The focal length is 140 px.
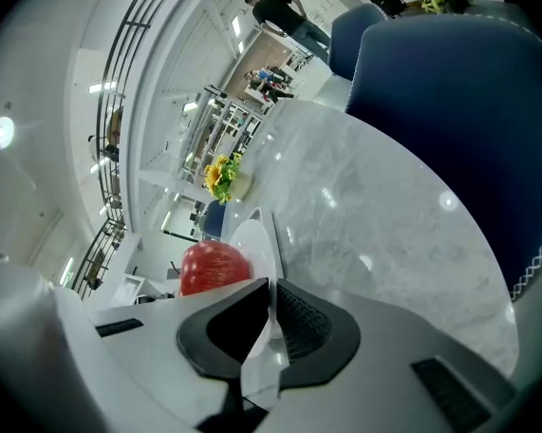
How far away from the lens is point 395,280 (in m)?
0.098

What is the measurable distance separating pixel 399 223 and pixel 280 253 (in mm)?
184

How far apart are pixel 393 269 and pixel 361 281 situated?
0.113 feet

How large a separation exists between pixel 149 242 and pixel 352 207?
662.3cm

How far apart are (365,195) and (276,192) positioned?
0.216 metres

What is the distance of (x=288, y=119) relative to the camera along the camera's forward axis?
0.459 meters

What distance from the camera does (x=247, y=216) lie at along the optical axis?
45.6 cm

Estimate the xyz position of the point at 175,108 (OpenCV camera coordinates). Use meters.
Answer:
(-2.533, -2.802, 2.789)

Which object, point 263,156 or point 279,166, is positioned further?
point 263,156

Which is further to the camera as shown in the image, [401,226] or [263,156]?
[263,156]

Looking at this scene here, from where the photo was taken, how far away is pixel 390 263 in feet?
0.351

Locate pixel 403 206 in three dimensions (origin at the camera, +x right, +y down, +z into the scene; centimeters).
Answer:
(12.9, -0.8, 11.0)

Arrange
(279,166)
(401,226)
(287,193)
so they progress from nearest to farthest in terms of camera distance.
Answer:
(401,226)
(287,193)
(279,166)

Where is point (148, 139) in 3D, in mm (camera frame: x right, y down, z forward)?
(-2685, -1661, 2325)

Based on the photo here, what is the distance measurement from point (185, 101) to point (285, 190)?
4.742 metres

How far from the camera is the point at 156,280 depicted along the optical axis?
13.608 ft

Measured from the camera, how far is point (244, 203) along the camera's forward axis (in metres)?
0.536

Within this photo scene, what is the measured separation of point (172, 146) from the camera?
2.107m

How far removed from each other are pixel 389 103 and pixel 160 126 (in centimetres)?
435.3

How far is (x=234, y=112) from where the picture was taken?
2.263 metres

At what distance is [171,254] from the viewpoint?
4.998 m

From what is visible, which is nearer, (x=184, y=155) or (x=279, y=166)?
(x=279, y=166)

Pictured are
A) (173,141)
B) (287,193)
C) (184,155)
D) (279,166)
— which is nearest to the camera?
(287,193)
